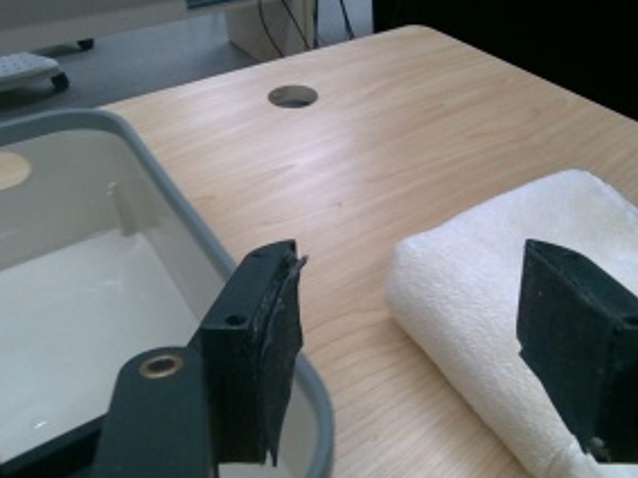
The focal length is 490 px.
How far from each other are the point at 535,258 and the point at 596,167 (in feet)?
1.20

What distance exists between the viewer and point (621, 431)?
7.0cm

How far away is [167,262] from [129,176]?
57 millimetres

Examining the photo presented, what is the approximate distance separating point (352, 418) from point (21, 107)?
1803mm

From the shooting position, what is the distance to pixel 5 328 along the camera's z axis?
29.0 cm

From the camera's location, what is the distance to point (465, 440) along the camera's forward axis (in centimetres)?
23.1

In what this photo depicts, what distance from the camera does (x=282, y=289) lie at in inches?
3.47

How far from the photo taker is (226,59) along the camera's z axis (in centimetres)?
192.0

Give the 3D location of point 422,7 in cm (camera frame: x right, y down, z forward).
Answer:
(29.0, -64.0, 134.8)

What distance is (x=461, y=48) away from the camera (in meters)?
0.58

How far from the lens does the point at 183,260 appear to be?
0.862ft

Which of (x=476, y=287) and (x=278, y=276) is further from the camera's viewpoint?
(x=476, y=287)

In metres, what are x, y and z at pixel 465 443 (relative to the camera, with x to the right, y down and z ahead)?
(0.071, 0.099, 0.230)

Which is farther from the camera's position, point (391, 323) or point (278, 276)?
point (391, 323)

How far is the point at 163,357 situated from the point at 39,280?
288 millimetres

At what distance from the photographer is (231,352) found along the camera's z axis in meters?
0.07

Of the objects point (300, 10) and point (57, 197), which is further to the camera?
point (300, 10)

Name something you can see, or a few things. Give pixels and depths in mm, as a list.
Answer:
- folded white towel [580,217]: 278 mm
- grey-rimmed bin [163,195]: 247 mm
